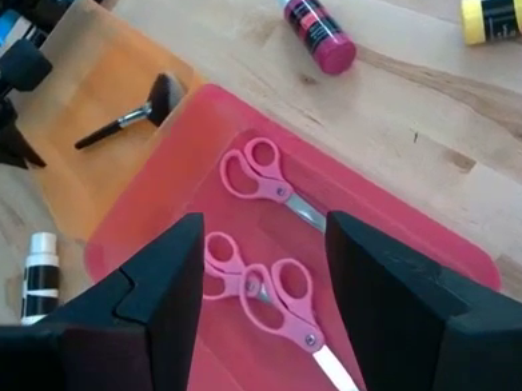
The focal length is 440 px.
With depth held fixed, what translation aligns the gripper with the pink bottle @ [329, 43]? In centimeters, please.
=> 6.5 right, 2.2 up
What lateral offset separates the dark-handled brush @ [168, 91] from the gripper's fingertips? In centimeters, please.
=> 7.9 left
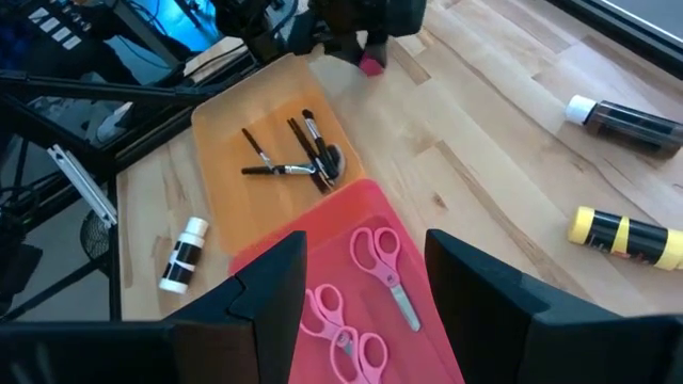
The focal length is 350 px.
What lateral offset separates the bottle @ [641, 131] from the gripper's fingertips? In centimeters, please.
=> 27.4 right
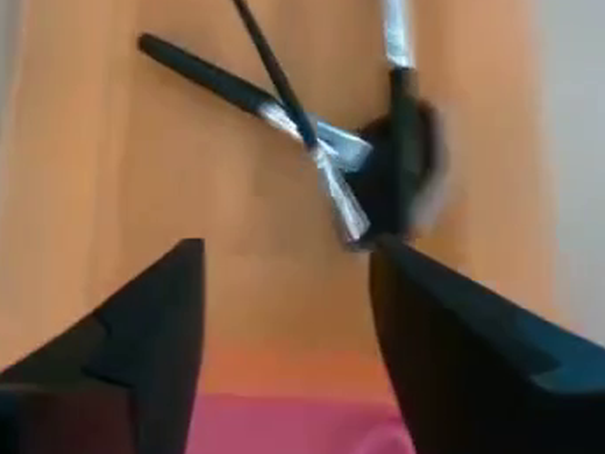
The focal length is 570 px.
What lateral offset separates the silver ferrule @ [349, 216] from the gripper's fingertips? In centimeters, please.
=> 3.4 right
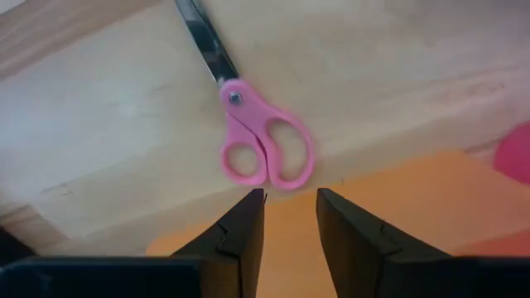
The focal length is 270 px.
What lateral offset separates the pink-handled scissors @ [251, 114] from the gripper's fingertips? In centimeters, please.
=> 1.9 left
